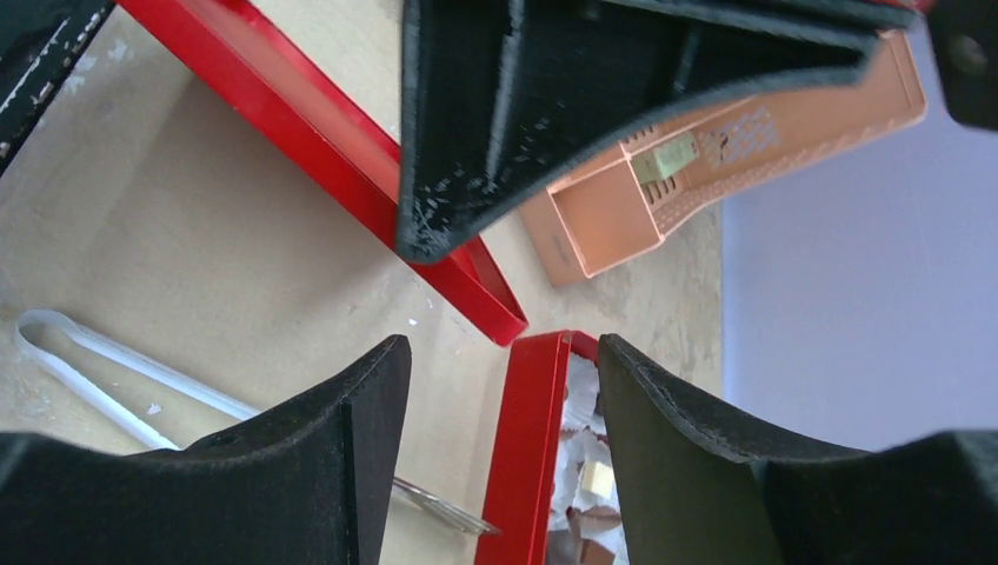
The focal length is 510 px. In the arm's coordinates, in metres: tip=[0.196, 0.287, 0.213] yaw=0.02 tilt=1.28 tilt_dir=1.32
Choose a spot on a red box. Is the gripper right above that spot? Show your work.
Red box: at (188, 28)
Spot straight below the gripper: (265, 390)
Offset right in the picture ≈ -0.089 m
Offset up in the picture ≈ 0.068 m
Picture right, in the arm's axes = (cos(yaw), sin(yaw)) = (cos(0.02), sin(0.02)) = (1.000, 0.020)
Picture up, in the arm's axes = (-sin(yaw), cos(yaw)) = (-0.020, 1.000)
Move = offset right × picture right + offset up × picture up = -0.089 × (1.000, 0.020) + 0.068 × (-0.020, 1.000) = (-0.090, 0.066) m
New position = tip + move = (0.196, 0.287) + (-0.090, 0.066) = (0.106, 0.353) m
Distance to move = √((-0.090)² + 0.066²) = 0.112 m
Lined up (within 0.02 m)? 0.112 ≥ 0.02, so no
